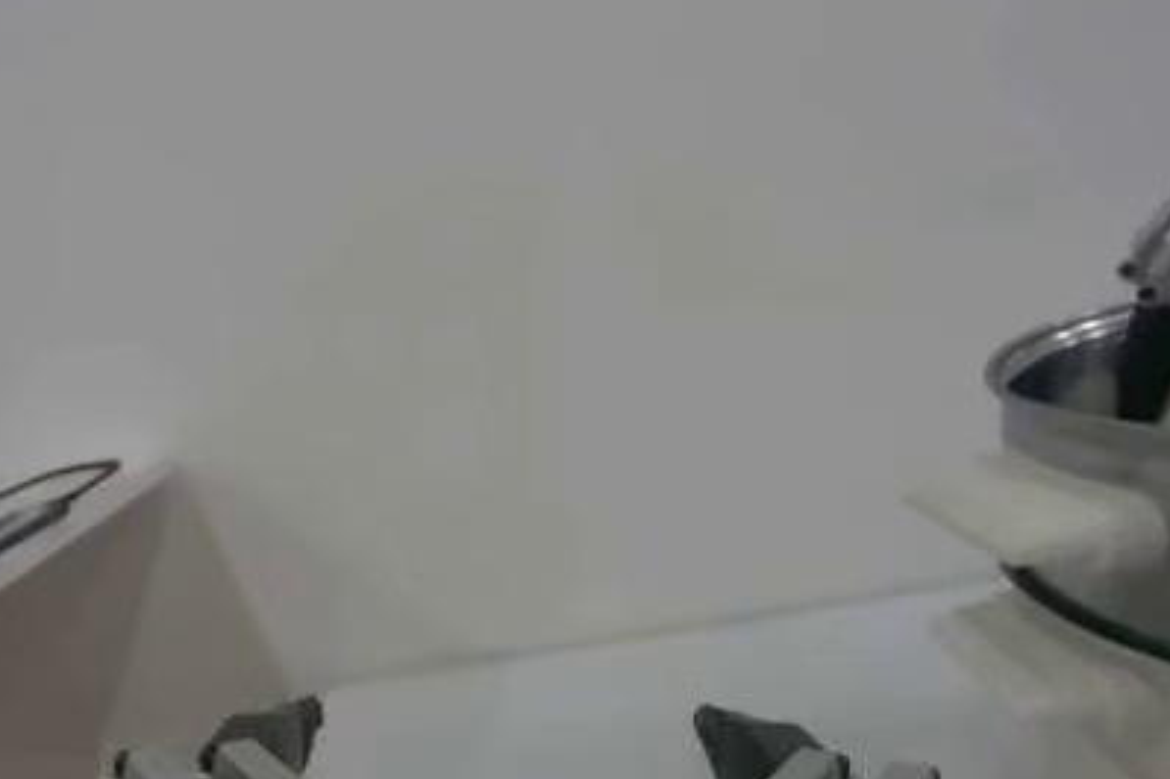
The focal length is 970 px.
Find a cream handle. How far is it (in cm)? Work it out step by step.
Pixel: (1036, 515)
Edges: (931, 485), (1159, 555)
Size in pixels = √((1159 − 931)² + (555 − 485)²) = 239 px
Real size ≈ 7.4 cm
Depth = focal length × real size ÷ size in pixels = 970 × 7.4 ÷ 239 = 30.0 cm
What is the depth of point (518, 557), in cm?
72.3
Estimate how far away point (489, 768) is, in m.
0.588
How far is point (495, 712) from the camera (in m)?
0.654
